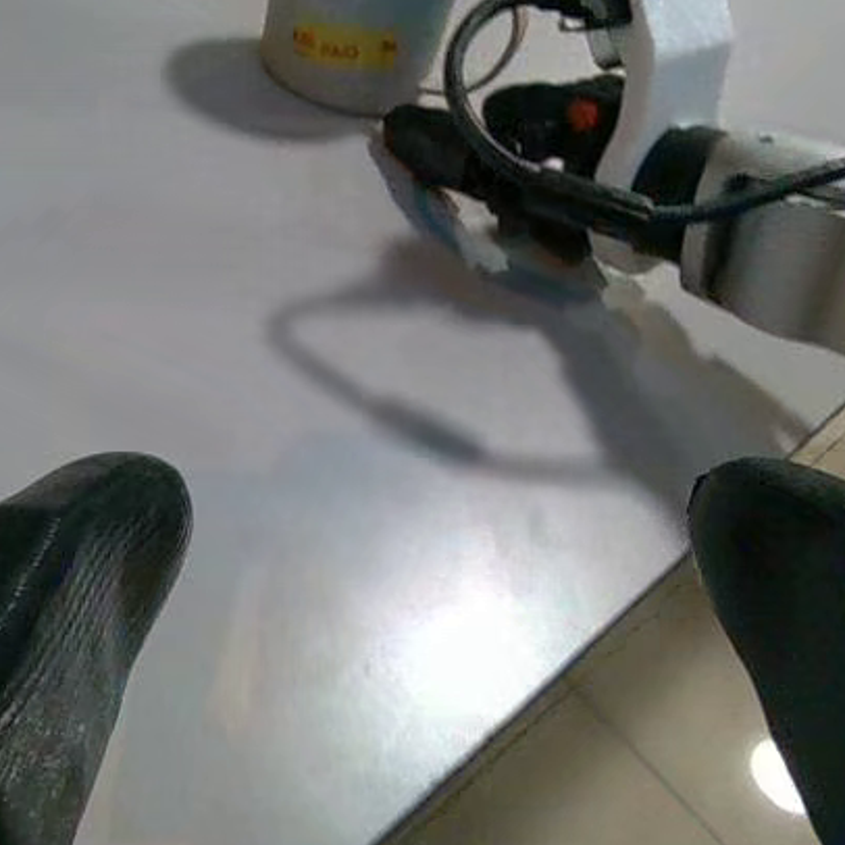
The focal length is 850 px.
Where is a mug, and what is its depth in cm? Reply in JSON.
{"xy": [361, 1], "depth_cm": 31.9}
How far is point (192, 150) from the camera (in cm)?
30.3
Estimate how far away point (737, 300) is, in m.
0.26
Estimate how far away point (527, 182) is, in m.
0.26
